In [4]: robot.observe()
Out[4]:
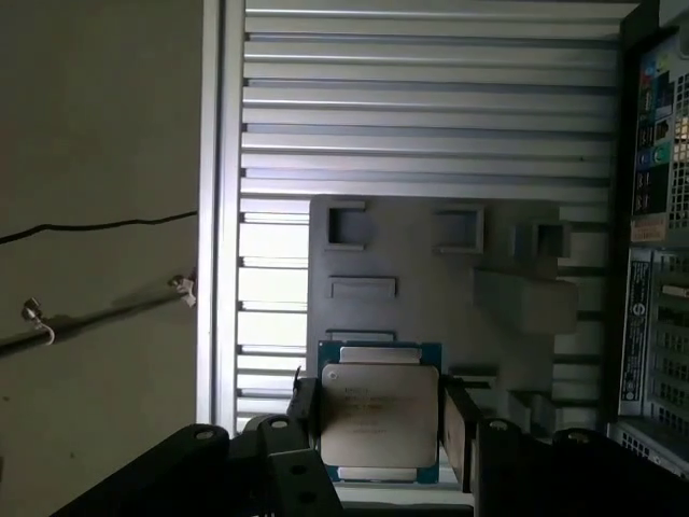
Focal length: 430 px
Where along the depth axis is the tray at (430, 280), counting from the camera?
372 mm
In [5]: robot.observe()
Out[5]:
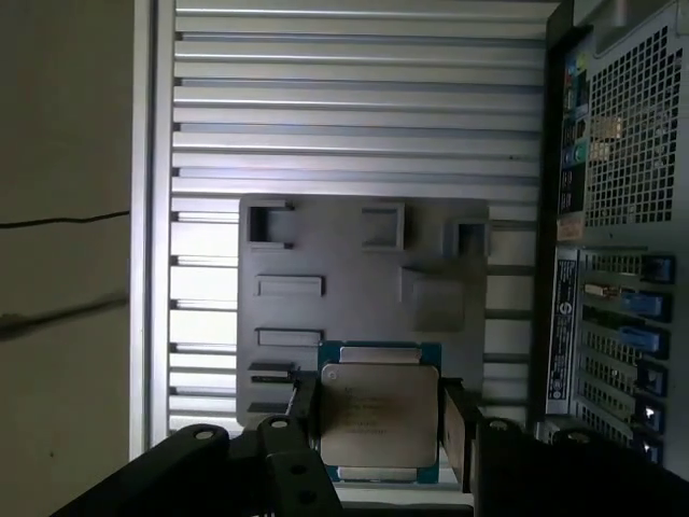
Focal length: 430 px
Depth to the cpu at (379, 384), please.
154 mm
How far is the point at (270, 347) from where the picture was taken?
373 mm
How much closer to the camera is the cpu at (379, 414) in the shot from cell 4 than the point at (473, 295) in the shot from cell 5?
219 mm
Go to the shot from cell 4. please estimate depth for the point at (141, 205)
1227 mm
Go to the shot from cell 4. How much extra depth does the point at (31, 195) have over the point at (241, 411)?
840 mm
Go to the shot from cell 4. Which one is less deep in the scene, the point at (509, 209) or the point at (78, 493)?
the point at (509, 209)
